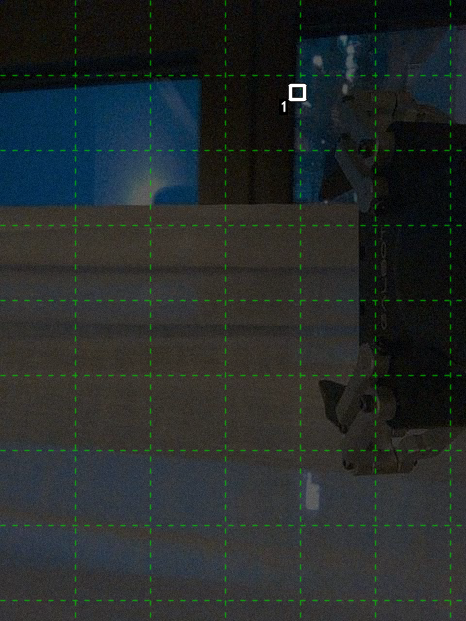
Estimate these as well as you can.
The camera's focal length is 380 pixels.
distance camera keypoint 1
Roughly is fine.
53 centimeters

